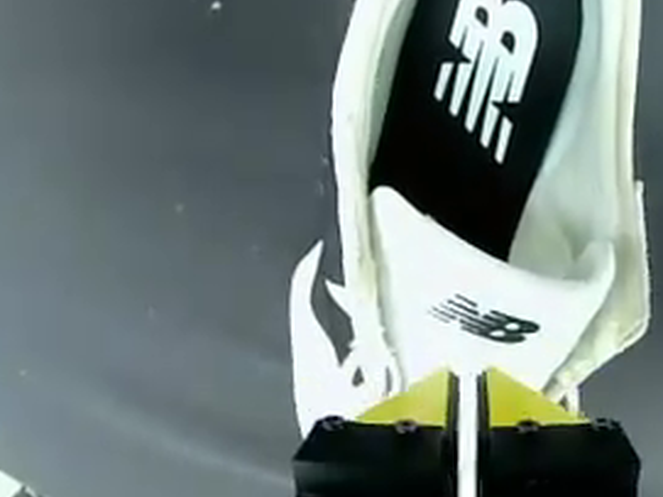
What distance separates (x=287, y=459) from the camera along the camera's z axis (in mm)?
270

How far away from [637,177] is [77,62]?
0.903 ft

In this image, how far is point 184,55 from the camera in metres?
0.218

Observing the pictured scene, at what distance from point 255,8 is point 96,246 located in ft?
0.470

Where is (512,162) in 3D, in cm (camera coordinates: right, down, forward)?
(6.1, -2.9, 16.7)

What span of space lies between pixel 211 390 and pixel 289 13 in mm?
188

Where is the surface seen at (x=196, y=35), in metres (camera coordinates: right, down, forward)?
(-0.065, -0.092, 0.215)

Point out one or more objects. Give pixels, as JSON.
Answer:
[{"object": "tongue", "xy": [468, 307]}]

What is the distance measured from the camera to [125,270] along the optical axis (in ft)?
0.834

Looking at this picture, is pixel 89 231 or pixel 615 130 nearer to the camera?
pixel 615 130

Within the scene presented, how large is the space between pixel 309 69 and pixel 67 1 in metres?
0.142

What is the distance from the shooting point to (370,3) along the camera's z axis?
0.124 meters

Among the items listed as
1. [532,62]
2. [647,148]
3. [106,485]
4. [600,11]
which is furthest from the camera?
[106,485]

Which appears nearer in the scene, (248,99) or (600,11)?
(600,11)

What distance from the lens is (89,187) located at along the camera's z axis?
0.246 m

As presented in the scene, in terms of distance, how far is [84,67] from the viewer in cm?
23.0

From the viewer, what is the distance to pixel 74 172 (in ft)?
0.806

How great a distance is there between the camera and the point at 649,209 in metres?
0.199
